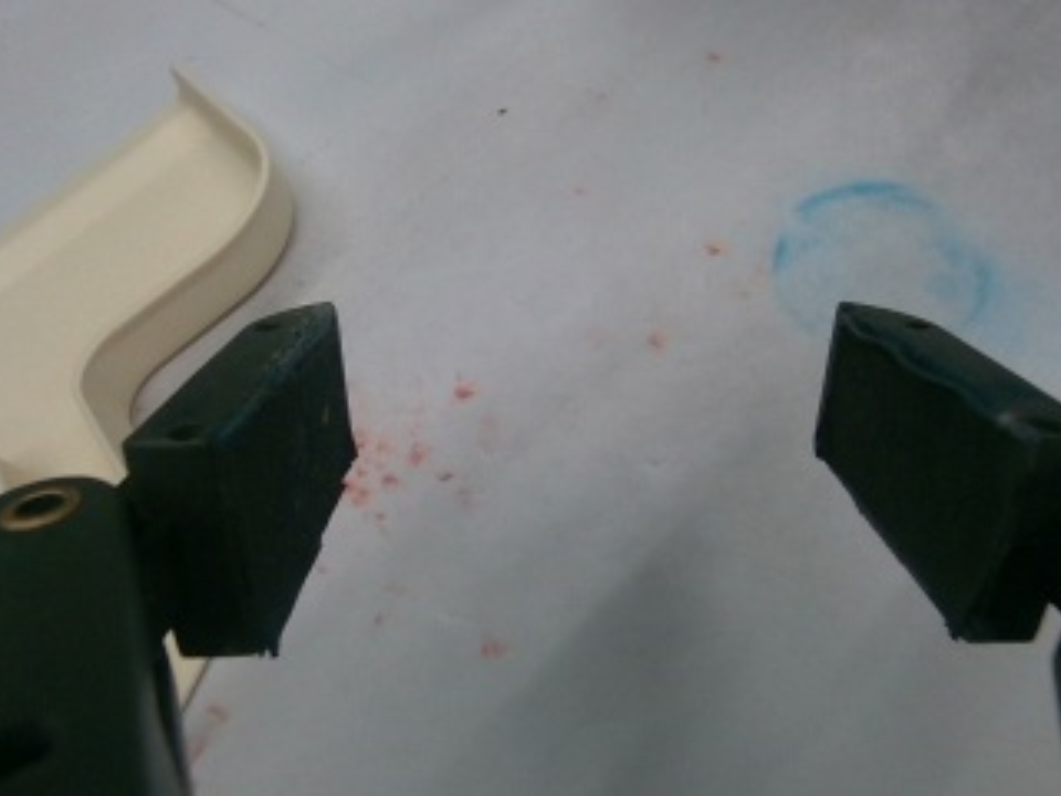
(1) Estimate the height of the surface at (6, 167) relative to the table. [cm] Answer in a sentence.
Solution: It's 0.0 cm up.
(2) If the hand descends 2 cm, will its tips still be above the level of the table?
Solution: yes
